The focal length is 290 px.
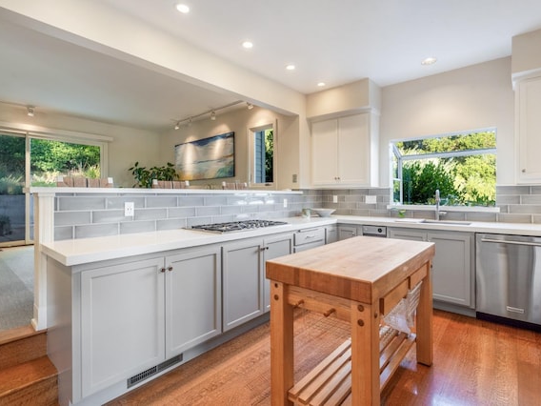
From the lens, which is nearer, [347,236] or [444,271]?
[444,271]

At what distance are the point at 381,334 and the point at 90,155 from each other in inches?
273

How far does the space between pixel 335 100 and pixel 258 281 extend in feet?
8.43

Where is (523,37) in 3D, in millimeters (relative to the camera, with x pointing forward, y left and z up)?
(2510, -2299, 1501)

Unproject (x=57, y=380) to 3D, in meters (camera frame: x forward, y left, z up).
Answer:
(1.79, 1.27, -1.06)

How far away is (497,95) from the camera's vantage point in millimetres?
3003

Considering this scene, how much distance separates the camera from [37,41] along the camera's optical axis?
299 cm

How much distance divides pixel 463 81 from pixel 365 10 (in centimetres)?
177

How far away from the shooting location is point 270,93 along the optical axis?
3.54 meters

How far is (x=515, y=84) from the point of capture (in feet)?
8.64

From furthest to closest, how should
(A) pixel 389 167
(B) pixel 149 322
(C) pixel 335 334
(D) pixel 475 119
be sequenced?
(A) pixel 389 167 → (D) pixel 475 119 → (C) pixel 335 334 → (B) pixel 149 322

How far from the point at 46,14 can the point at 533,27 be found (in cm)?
376

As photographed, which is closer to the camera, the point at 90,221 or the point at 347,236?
the point at 90,221

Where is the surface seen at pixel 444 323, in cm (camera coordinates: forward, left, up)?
(263, -164, -113)

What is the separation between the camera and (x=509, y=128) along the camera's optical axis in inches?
116

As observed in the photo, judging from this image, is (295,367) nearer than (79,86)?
Yes

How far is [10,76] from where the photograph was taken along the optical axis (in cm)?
402

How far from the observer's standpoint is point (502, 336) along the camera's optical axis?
2.34 metres

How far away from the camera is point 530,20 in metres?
2.31

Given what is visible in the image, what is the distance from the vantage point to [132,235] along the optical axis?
2.25 m

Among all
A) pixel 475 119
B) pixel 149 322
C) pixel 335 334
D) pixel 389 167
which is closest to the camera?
pixel 149 322

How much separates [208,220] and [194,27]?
1722 millimetres

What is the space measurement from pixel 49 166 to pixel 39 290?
16.9ft
